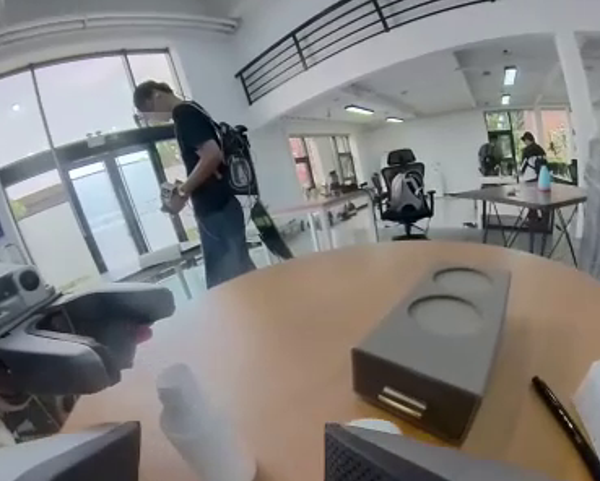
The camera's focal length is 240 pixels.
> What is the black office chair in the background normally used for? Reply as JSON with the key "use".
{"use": "sitting on"}
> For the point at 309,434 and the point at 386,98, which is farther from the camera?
The point at 386,98.
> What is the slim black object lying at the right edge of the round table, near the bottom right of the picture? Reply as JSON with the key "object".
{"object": "pen"}
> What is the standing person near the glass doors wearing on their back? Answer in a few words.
A dark backpack
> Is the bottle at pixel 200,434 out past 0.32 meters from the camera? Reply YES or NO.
NO.
